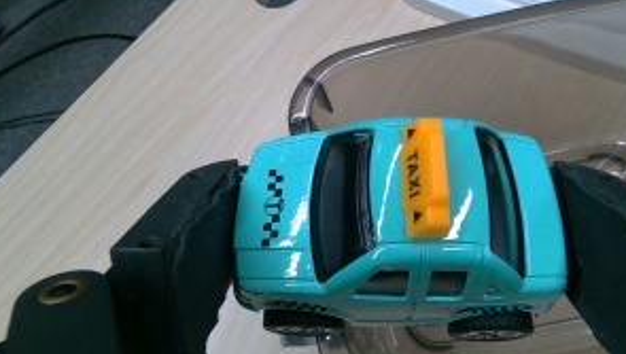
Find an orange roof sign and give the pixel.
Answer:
[429,183]

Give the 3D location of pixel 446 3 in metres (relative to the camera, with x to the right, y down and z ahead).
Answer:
(0.114, -0.148, 0.381)

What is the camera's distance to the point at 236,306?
31.6 cm

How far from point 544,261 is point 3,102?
1.578 m

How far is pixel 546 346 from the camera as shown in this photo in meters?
0.263

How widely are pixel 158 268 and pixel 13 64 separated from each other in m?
1.623

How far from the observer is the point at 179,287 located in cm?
6.8

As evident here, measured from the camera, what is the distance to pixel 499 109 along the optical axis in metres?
0.265

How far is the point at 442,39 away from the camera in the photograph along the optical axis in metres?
0.212

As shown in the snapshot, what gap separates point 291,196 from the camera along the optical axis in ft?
0.277

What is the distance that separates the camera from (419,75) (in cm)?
23.0

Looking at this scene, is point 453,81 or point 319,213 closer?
point 319,213

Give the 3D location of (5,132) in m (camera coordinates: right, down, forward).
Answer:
(-0.819, -0.120, 1.308)

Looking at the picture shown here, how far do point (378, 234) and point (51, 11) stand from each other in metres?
1.703

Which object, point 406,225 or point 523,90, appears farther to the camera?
point 523,90

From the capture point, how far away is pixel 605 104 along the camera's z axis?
274mm

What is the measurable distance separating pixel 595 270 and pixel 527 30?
0.172 metres

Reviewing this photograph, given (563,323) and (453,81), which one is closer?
(453,81)
